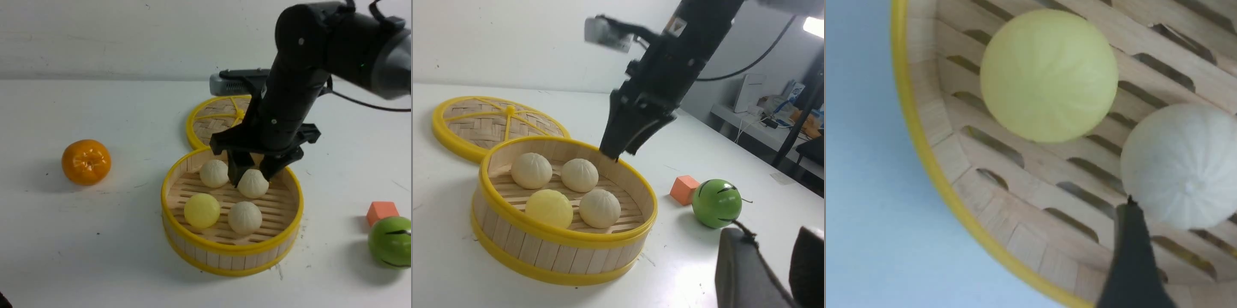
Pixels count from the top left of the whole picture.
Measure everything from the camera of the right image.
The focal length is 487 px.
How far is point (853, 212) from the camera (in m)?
0.287
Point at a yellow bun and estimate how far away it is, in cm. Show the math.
Pixel: (1048, 75)
Endpoints: (983, 57), (1116, 95)
Size in the image = sqrt((1116 - 983)^2 + (95 - 57)^2) = 138 px
Actual size: about 5.5 cm
Depth = focal length * actual size / size in the image = 487 * 5.5 / 138 = 19.4 cm
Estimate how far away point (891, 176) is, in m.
0.277
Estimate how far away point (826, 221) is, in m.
0.292
